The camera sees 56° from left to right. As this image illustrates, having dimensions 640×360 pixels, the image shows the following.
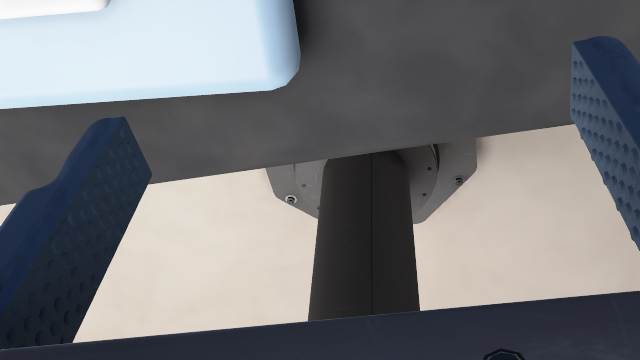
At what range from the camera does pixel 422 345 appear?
2.56 inches

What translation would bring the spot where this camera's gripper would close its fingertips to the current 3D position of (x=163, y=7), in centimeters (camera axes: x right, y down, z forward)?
(-8.1, -6.6, 13.6)

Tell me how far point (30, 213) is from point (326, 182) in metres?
0.99

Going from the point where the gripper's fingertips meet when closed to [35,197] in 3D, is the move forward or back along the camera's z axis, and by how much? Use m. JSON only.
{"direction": "back", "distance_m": 0.021}

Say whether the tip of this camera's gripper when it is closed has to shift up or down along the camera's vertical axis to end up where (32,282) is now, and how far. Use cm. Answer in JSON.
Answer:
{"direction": "down", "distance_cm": 3.6}

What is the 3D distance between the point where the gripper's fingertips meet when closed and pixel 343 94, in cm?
20.2

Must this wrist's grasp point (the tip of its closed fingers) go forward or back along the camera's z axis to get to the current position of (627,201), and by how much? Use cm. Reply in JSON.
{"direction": "back", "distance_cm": 4.0}

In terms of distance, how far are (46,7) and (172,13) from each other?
5.7 centimetres

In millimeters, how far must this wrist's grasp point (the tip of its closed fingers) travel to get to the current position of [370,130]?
215

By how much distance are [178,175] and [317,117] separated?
10.5 centimetres

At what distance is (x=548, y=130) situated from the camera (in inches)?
49.68

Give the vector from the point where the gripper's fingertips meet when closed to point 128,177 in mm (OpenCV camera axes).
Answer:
(-54, 16, 0)

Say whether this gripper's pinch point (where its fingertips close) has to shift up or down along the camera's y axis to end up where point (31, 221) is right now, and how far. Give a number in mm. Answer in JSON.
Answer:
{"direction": "down", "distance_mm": 25}

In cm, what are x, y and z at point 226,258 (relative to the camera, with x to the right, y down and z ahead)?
(-24.2, 20.3, 156.0)

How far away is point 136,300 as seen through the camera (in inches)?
66.38

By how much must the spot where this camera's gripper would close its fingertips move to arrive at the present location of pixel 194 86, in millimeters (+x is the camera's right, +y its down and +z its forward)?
(-71, -33, 164)

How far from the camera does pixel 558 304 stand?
65mm

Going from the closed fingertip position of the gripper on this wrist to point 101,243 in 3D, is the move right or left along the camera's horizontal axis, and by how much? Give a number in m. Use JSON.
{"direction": "left", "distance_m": 0.055}

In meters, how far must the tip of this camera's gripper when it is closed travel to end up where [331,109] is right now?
0.21

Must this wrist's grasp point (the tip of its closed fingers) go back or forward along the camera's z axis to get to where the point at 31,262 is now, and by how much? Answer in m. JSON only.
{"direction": "back", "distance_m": 0.039}
